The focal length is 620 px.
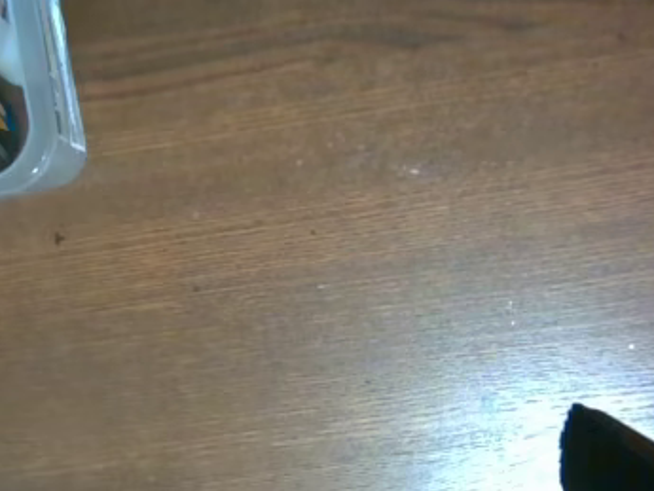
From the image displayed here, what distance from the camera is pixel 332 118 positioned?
302mm

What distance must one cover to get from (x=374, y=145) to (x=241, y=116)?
0.216ft

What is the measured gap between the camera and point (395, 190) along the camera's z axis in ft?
1.011

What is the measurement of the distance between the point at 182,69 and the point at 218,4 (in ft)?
0.117

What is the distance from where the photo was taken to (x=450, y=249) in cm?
31.4

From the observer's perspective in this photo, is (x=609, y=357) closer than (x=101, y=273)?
No

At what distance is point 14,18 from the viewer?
183 millimetres

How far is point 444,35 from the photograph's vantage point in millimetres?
308

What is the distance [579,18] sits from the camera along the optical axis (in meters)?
0.318

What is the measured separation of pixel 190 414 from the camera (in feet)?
0.977

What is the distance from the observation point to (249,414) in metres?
0.302

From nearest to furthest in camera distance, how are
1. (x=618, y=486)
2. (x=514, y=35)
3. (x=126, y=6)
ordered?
(x=618, y=486) < (x=126, y=6) < (x=514, y=35)

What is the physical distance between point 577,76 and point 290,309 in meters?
0.179

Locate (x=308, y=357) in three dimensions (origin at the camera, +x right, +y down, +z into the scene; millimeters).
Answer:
(-10, 54, 305)

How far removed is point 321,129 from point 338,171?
2.2 centimetres

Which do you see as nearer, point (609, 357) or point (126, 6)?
point (126, 6)

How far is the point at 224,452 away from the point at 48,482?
3.51 inches

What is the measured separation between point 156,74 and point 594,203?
0.221 m

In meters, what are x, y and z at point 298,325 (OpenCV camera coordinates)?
(-0.015, 0.039, 0.304)

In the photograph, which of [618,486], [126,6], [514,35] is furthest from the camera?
[514,35]

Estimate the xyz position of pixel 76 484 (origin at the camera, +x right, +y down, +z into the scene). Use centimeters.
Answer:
(-12.3, 11.9, 29.1)

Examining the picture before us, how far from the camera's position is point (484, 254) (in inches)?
12.45

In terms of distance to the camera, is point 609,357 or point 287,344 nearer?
point 287,344
